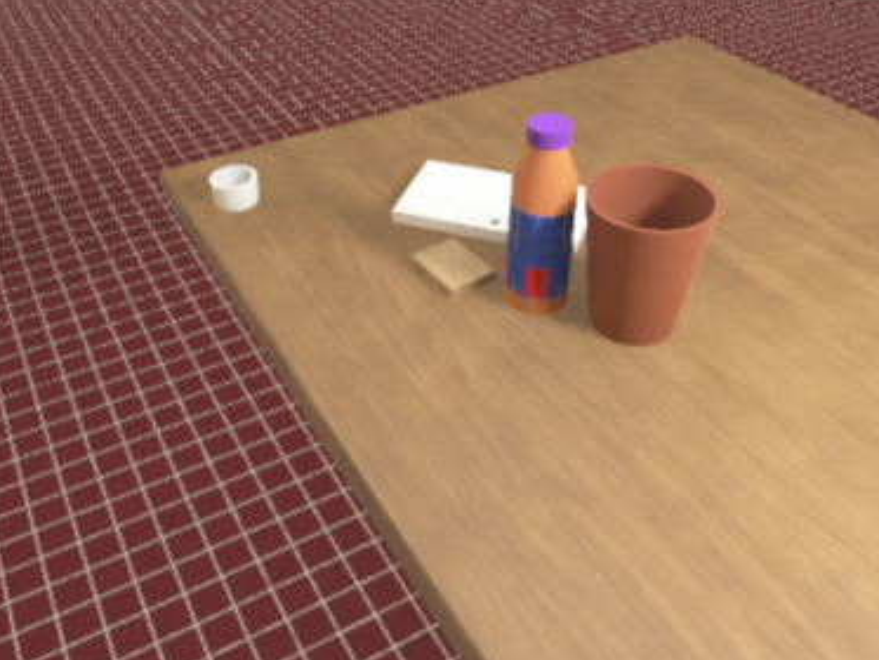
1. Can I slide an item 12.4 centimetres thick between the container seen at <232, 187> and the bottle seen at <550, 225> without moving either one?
yes
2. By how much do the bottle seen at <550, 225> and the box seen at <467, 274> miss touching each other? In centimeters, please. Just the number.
1.1
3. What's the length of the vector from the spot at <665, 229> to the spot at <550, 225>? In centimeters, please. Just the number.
9.3
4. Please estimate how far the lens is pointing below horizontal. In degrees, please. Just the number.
40
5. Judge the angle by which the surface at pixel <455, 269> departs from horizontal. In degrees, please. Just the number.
0
